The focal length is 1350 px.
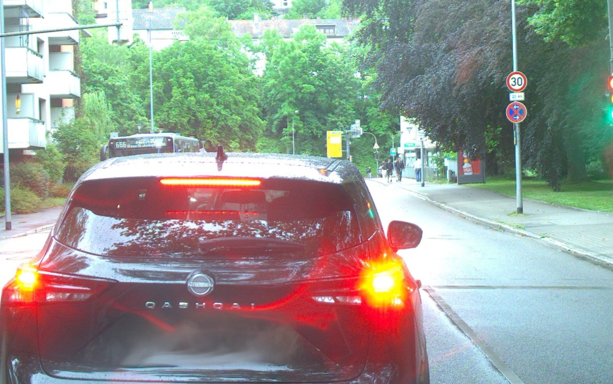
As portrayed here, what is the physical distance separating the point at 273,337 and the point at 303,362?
15cm

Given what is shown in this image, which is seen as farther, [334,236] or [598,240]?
[598,240]

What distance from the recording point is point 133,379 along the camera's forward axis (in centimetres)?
514

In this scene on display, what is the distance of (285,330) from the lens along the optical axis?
202 inches

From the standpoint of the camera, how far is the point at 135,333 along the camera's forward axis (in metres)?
5.20

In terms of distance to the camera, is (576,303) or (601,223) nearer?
(576,303)

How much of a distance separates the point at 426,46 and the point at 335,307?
2103 inches

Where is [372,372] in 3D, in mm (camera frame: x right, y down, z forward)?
(255, 692, 5197)

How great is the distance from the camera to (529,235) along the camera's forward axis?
3064 centimetres

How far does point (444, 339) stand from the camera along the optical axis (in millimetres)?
12395

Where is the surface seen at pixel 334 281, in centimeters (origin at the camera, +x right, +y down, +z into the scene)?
(11, 34, 515)

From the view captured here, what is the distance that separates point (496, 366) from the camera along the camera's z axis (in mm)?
10631

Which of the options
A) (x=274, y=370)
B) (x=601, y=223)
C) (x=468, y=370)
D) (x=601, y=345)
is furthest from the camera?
(x=601, y=223)

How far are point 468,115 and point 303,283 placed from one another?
58.9 meters

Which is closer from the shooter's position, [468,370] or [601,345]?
[468,370]

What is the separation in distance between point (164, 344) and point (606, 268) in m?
16.7

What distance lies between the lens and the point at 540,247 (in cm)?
2580

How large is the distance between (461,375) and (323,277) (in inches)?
212

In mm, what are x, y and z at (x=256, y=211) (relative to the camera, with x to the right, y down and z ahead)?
(-192, 74, 5186)

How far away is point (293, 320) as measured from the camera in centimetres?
511

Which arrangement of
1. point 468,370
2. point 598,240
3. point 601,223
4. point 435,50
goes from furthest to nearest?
point 435,50
point 601,223
point 598,240
point 468,370

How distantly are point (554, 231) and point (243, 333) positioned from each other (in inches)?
1014

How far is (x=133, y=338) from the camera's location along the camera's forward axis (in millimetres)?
5151
